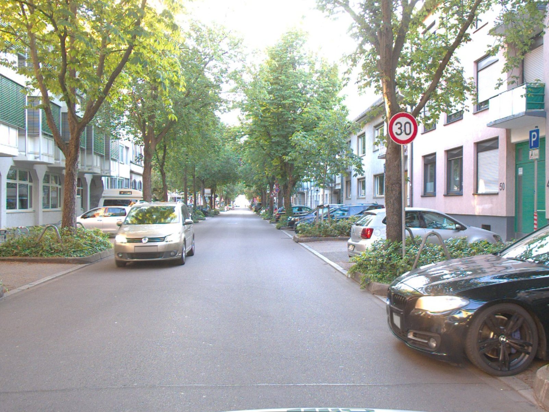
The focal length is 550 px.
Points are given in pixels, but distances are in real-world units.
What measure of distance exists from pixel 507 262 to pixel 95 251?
1338 cm

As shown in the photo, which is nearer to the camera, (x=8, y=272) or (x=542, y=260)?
(x=542, y=260)

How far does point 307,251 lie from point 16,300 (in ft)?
36.7

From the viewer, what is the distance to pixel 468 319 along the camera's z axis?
4948mm

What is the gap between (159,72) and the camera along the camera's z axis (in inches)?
603

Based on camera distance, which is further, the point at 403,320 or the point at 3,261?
the point at 3,261

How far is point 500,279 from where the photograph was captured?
515 centimetres

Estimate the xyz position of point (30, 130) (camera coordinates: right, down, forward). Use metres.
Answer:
(-11.56, -3.41, 26.82)

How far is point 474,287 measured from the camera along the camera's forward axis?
204 inches

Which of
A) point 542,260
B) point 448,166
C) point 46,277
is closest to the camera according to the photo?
point 542,260

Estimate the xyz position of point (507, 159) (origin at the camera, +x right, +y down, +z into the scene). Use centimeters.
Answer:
(801, -152, 1864)

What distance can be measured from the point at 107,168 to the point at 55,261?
27.2 m

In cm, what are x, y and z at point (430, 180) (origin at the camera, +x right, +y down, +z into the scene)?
(827, -129, 2910)

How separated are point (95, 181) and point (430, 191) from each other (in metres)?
27.8

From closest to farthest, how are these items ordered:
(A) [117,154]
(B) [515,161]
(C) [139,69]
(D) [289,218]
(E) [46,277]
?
1. (E) [46,277]
2. (C) [139,69]
3. (B) [515,161]
4. (D) [289,218]
5. (A) [117,154]

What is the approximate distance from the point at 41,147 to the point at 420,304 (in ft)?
83.6

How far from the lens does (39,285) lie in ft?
38.1

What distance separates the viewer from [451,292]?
200 inches

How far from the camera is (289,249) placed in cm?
1996

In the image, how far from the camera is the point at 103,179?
43.8 meters

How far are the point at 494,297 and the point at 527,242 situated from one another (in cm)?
199

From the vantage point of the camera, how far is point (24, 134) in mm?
26827

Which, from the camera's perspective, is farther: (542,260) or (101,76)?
(101,76)
